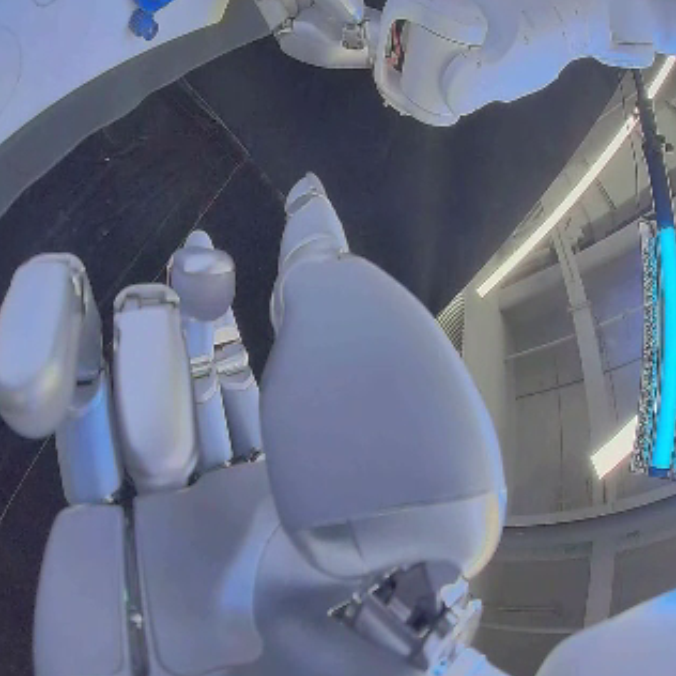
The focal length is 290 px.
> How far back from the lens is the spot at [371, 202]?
1.003 meters
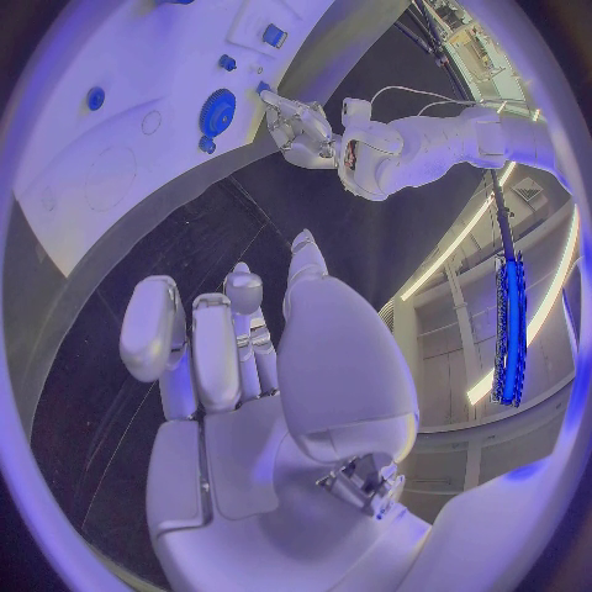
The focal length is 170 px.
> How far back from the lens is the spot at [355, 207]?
0.886 meters
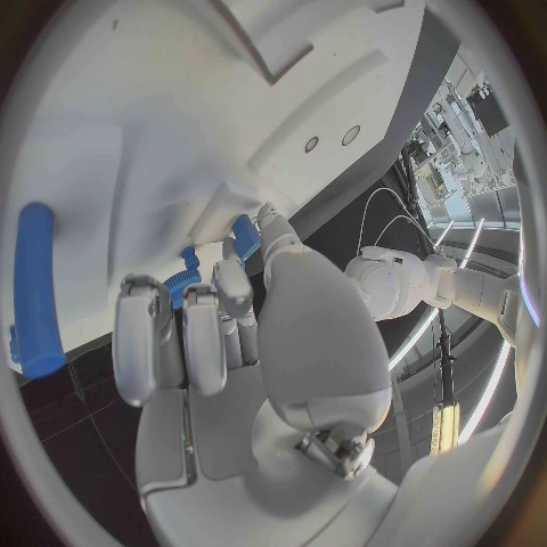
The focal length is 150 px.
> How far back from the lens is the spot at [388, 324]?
0.914 meters
